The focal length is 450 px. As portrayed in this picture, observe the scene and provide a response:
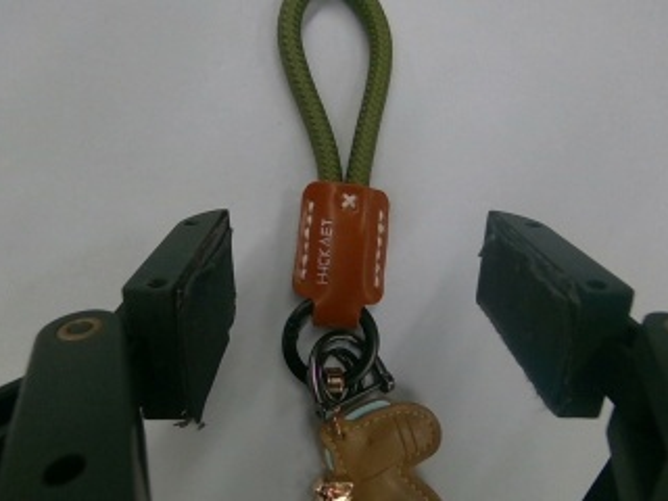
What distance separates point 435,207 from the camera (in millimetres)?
143

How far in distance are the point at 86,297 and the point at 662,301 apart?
186 mm

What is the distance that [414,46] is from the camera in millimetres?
143

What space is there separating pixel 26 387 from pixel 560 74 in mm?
168

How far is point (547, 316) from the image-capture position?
0.269ft

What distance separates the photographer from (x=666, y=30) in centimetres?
15.9

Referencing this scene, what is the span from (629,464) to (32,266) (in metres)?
0.141

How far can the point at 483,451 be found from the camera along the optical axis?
0.145m

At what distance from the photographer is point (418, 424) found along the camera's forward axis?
0.426 feet

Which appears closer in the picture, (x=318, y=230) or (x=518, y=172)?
(x=318, y=230)

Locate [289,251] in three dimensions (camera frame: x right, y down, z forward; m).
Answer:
(-0.013, 0.000, 0.135)

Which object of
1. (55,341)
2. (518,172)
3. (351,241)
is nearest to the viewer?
(55,341)

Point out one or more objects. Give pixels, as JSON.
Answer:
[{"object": "green-cord keychain", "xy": [341, 251]}]

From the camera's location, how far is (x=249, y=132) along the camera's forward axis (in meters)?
0.134

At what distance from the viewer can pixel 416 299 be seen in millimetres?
142

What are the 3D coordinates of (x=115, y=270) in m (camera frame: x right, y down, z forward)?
(-0.061, 0.006, 0.127)

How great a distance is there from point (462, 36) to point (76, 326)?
0.451ft

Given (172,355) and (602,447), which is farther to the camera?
(602,447)
